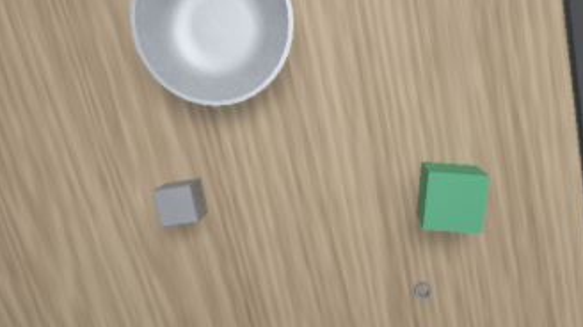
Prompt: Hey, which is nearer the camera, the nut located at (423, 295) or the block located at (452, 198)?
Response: the block

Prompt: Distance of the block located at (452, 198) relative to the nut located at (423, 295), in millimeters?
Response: 101 mm

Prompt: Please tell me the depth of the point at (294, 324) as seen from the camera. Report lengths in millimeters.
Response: 429 mm

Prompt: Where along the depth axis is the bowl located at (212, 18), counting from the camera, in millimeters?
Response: 390 mm

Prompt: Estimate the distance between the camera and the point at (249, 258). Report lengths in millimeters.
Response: 423 mm

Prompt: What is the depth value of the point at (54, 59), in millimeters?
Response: 415 mm

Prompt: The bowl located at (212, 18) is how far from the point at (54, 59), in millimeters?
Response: 128 mm

